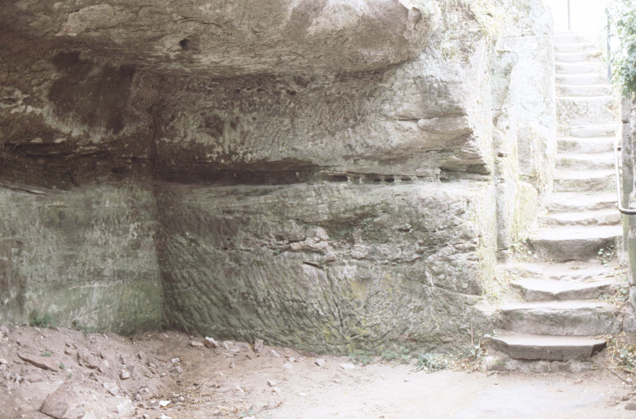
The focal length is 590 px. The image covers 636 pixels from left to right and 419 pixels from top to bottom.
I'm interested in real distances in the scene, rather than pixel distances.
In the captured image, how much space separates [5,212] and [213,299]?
1.73 metres

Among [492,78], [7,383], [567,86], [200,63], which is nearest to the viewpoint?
[7,383]

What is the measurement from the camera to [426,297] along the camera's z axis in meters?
4.50

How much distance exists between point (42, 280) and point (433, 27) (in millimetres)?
3345

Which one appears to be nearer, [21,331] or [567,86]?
[21,331]

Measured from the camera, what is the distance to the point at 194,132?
4.94 meters

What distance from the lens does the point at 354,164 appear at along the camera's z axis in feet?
15.3

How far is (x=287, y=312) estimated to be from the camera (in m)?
4.74

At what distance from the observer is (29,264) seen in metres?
4.10

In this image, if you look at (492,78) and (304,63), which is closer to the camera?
(304,63)

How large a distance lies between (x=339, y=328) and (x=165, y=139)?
7.03 ft

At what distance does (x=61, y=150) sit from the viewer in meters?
4.31

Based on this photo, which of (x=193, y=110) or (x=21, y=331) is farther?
(x=193, y=110)

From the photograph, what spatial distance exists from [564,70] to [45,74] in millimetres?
7169

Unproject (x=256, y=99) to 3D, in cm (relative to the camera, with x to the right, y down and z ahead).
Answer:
(-49, -88, 478)

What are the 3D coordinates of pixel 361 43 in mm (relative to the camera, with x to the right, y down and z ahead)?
(301, -1151, 4118)

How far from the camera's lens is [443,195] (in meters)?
4.46

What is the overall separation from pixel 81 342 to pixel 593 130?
6.40 m

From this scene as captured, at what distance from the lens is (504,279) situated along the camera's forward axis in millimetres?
4824

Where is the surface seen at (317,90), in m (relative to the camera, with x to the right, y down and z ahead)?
(0.00, -0.94, 4.65)

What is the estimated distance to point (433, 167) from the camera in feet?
15.2

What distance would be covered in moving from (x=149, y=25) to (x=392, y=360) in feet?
9.46

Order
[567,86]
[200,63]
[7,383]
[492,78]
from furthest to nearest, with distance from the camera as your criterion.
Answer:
1. [567,86]
2. [492,78]
3. [200,63]
4. [7,383]
